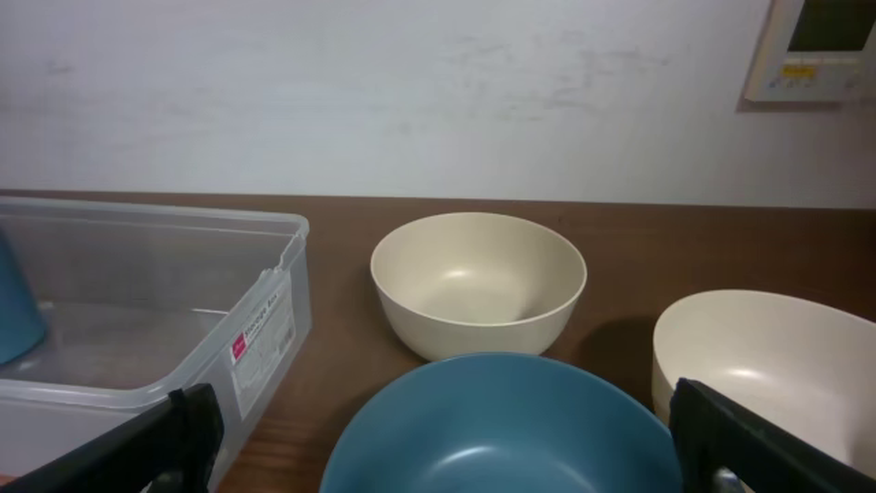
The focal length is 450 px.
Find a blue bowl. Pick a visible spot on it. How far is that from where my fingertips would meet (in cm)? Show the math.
Where the fingertips would meet: pixel (433, 408), depth ≈ 9.5 cm
Blue bowl: pixel (497, 422), depth ≈ 26.4 cm
Forward = object depth − fingertip depth = 26.4 − 9.5 = 16.9 cm
Right of the fingertips ≈ 3.8 cm
Down from the fingertips ≈ 7.1 cm
Straight-line distance = √(forward² + right² + down²) = √(16.9² + 3.8² + 7.1²) = 18.7 cm
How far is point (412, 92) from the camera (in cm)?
57.2
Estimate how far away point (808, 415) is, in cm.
29.5
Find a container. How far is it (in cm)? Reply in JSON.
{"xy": [169, 285], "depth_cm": 38.9}
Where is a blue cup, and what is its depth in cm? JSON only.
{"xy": [22, 323], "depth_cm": 35.9}
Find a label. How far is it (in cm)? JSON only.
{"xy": [263, 341], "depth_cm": 28.3}
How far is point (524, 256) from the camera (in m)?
0.418
